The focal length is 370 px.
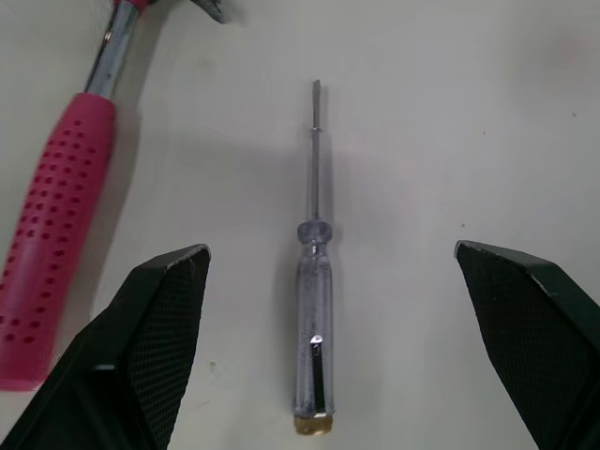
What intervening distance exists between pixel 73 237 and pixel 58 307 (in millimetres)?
24

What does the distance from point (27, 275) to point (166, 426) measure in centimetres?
8.4

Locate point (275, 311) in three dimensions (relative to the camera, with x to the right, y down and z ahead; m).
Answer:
(-0.010, 0.031, 0.133)

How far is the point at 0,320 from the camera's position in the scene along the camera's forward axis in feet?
0.38

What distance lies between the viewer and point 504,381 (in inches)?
3.15

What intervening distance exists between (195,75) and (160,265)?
106 mm

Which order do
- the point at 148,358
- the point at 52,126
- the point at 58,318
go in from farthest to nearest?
the point at 52,126
the point at 58,318
the point at 148,358

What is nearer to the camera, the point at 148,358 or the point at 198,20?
the point at 148,358

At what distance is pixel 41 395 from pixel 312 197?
107 mm

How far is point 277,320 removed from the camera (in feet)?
0.43

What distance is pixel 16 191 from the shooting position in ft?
0.45

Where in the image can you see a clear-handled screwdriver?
(313, 282)

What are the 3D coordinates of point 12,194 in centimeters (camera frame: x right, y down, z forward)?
(-10.9, -1.2, 13.7)

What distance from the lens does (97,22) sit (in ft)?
0.51

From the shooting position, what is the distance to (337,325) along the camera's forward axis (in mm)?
133

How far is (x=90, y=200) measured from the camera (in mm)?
130

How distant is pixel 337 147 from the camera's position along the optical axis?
0.15 meters

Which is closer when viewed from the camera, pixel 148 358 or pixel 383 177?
pixel 148 358
